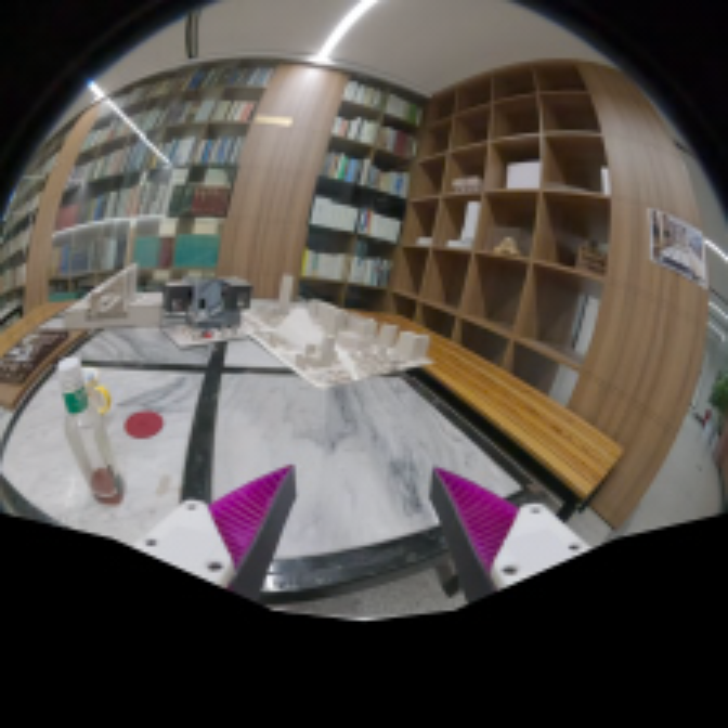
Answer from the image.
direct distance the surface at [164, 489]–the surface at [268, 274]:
7.6 feet
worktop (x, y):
[310, 440]
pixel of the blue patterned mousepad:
no blue patterned mousepad visible
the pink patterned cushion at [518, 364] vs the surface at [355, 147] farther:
not in view
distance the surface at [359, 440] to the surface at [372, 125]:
9.7 feet
